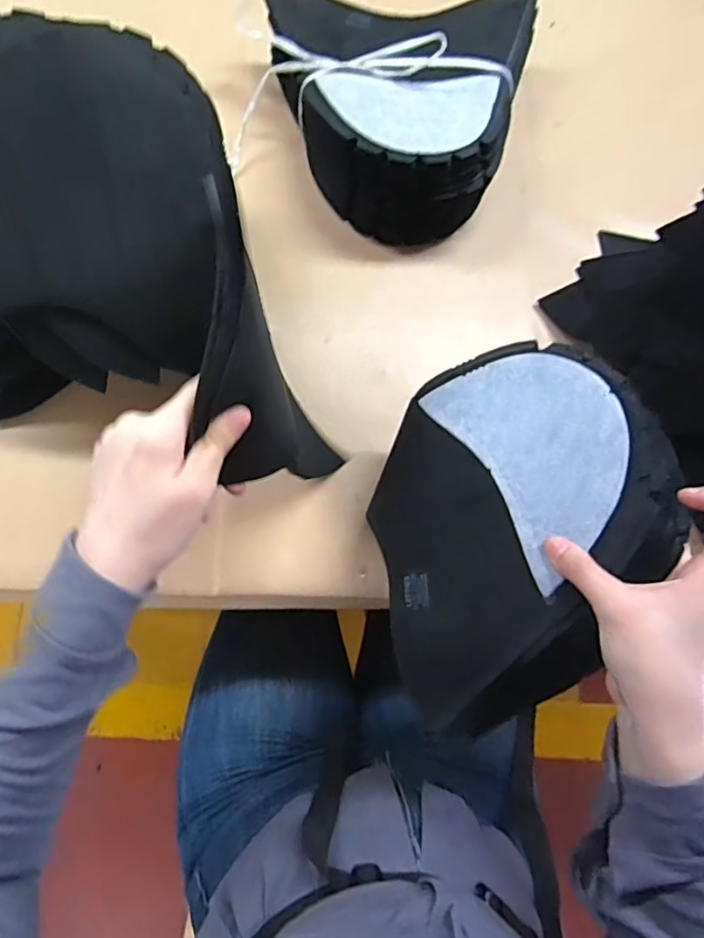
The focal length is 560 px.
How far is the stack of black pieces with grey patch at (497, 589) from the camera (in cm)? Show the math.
Endpoints: (525, 342), (522, 711)
True span: about 25.1 cm
Span in pixels = sqrt((525 - 522)^2 + (711 - 342)^2) = 369 px
Depth = focal length * true span / span in pixels = 560 * 25.1 / 369 = 38.1 cm
